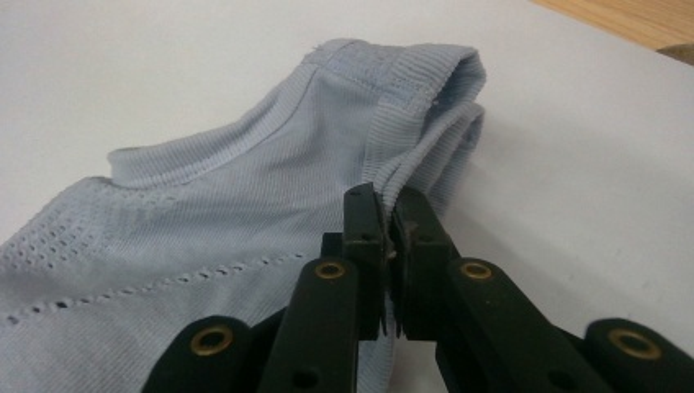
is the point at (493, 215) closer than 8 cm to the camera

No.

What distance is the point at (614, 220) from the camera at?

Looks like 11.7 cm.

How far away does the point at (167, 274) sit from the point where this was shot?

Its depth is about 11.7 cm.

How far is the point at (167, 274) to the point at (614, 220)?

Around 14.9 cm.

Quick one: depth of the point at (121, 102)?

It's roughly 16.7 cm from the lens.

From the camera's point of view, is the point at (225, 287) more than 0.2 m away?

No.

